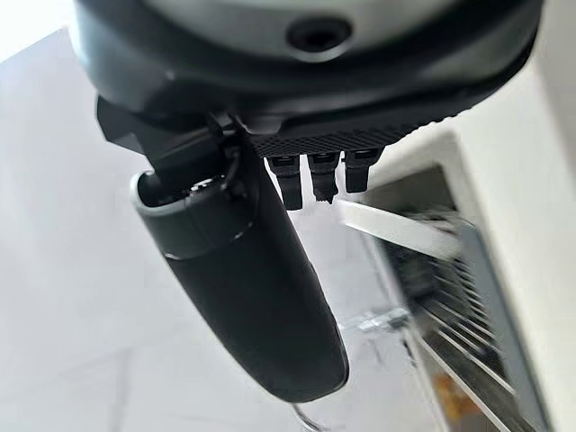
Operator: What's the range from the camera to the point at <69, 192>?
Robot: Roughly 639mm from the viewpoint.
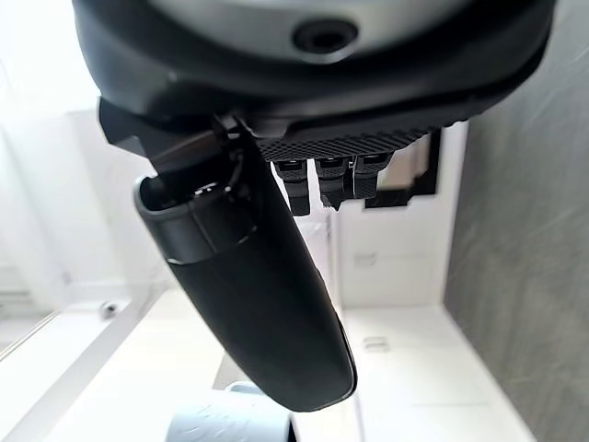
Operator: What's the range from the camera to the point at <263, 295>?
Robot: Roughly 69mm from the viewpoint.
